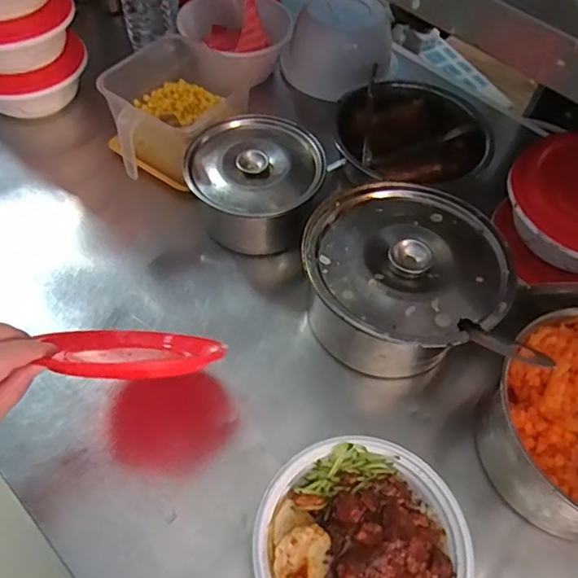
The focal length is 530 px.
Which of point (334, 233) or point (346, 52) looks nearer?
point (334, 233)

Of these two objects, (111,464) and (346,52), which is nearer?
(111,464)

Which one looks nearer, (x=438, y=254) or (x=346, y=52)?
(x=438, y=254)

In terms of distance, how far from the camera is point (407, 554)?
0.404m

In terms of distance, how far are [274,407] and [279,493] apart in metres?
0.116

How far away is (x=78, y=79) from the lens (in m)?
0.749

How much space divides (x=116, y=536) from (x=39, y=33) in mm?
604

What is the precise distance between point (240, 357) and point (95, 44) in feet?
2.306

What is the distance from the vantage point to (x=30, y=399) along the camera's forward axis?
52.4cm

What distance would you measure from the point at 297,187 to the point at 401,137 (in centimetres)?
19.4

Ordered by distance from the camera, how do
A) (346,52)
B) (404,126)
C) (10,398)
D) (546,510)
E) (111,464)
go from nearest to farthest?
(10,398), (546,510), (111,464), (404,126), (346,52)

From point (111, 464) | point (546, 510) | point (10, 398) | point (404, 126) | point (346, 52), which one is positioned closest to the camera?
point (10, 398)

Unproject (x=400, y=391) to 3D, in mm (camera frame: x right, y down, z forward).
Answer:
(127, 116, 606)

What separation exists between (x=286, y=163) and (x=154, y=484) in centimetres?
36.2

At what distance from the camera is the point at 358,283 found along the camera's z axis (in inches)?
19.37

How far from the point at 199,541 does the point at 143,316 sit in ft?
0.781

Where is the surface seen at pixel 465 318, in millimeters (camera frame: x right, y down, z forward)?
(157, 26, 473)

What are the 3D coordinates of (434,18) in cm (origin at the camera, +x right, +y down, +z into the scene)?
(12.9, -24.1, 47.3)

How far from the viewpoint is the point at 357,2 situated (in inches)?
31.32

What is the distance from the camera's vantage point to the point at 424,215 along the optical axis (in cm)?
54.9

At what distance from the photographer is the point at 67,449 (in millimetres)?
501

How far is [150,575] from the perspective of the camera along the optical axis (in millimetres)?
450

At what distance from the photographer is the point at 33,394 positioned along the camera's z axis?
525 millimetres
